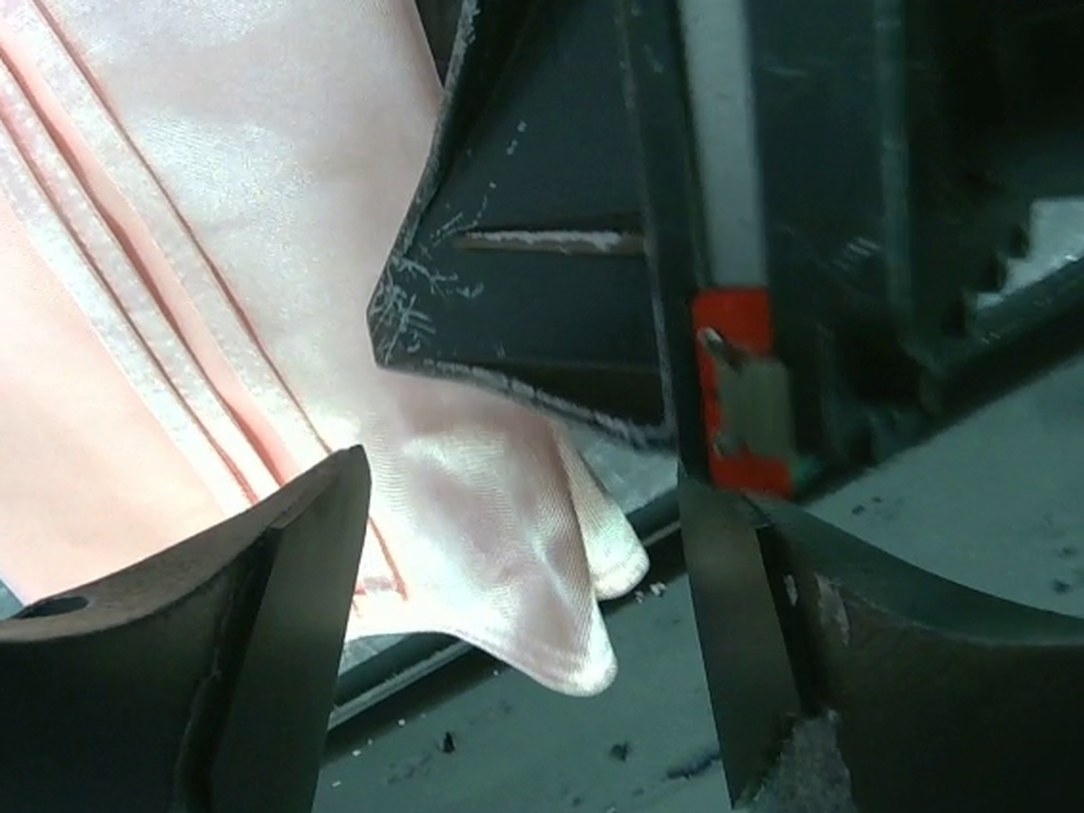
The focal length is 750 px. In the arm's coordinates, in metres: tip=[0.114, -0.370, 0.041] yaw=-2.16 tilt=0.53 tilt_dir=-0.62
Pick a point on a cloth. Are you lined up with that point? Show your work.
Cloth: at (172, 111)
Where the gripper would land: (521, 408)
Offset right in the image ≈ -0.070 m
Offset up in the image ≈ 0.067 m
Image right, in the arm's axes = (cos(yaw), sin(yaw)) = (cos(-2.16), sin(-2.16)) = (-0.556, -0.831)
Image up, in the arm's axes = (-sin(yaw), cos(yaw)) = (0.831, -0.556)
Move = offset right * image right + offset up * image up = -0.070 * (-0.556, -0.831) + 0.067 * (0.831, -0.556) = (0.095, 0.021) m
Goal = tip + move = (0.114, -0.370) + (0.095, 0.021) = (0.209, -0.349) m
Distance to move = sqrt(0.095^2 + 0.021^2) = 0.097 m
Lined up (within 0.02 m)? 0.097 >= 0.02, so no
